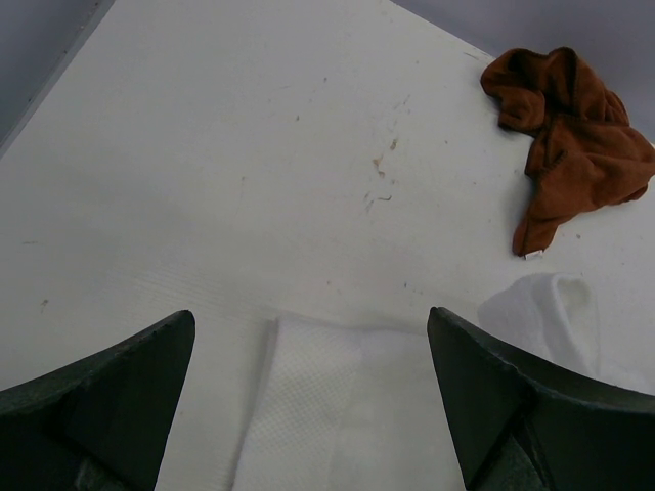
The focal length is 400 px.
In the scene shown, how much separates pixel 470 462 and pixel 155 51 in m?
0.425

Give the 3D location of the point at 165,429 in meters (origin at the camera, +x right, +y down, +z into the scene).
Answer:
(-0.051, 0.054, 0.120)

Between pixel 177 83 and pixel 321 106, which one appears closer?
pixel 177 83

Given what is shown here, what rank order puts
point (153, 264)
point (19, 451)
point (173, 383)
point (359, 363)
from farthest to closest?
point (359, 363), point (153, 264), point (173, 383), point (19, 451)

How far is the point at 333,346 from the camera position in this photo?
0.347m

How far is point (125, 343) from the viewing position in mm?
110

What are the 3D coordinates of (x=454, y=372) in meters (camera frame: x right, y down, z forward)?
(0.036, 0.037, 0.119)

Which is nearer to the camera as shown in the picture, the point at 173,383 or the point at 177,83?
the point at 173,383

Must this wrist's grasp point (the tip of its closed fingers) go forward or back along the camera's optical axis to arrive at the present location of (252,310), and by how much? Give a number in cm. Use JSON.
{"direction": "forward", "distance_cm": 19.0}

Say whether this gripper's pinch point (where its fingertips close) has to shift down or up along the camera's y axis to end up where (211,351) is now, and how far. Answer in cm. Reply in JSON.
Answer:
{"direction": "down", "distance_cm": 5.8}

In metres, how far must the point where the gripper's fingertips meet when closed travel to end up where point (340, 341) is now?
0.210

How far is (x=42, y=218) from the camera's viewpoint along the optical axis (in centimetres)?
31.0

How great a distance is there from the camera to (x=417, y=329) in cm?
37.9

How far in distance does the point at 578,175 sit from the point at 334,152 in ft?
0.941

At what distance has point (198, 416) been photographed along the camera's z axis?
302mm

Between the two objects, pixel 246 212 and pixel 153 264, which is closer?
pixel 153 264

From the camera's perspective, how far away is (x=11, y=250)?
297 millimetres

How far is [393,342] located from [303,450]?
0.396 ft

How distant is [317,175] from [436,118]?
0.564 feet

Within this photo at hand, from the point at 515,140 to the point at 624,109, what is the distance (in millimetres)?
158

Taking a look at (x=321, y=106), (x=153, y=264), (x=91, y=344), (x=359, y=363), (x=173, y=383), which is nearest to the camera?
(x=173, y=383)

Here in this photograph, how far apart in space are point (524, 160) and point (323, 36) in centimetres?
28.2

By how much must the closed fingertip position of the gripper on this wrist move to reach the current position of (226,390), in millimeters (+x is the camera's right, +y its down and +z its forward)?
(-77, 87, 166)

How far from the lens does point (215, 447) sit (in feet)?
0.984

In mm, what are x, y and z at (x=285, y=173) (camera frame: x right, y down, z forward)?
(-47, -73, 384)

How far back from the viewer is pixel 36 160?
0.321 metres

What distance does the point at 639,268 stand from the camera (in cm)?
49.5
